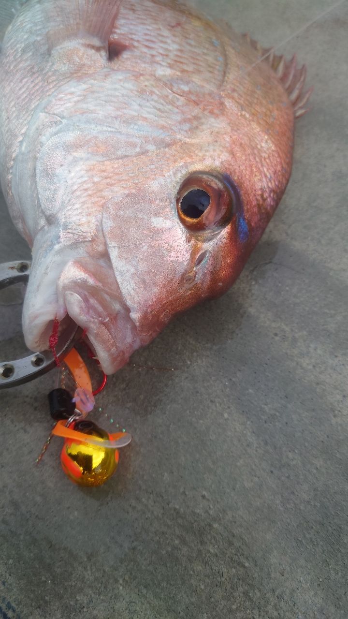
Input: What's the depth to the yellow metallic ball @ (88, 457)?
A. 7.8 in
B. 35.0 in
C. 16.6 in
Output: A
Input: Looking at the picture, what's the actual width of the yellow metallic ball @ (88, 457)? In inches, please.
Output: 1.0 in
